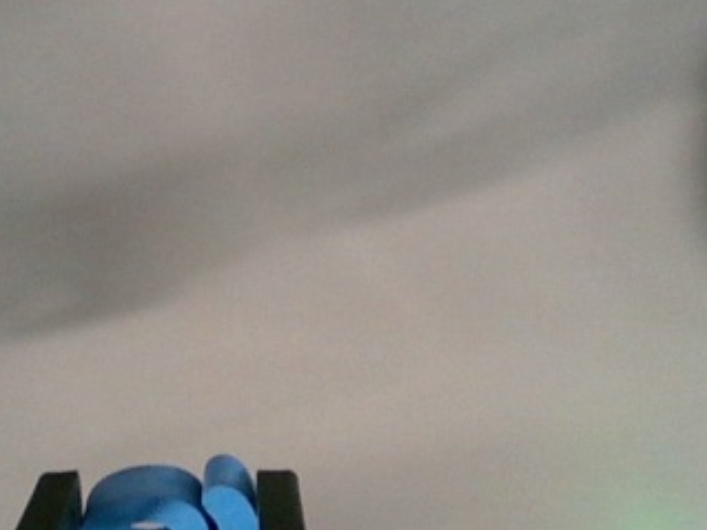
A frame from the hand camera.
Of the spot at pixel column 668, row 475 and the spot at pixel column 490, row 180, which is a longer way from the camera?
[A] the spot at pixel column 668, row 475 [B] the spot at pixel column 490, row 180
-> A
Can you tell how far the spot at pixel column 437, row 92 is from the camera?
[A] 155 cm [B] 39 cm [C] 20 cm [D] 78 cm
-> C
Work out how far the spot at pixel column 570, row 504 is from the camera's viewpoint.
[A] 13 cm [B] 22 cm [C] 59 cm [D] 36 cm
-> D
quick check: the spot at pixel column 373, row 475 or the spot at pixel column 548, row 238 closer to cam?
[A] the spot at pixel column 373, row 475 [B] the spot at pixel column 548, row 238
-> B
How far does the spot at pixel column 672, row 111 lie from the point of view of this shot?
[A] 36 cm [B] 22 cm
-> B
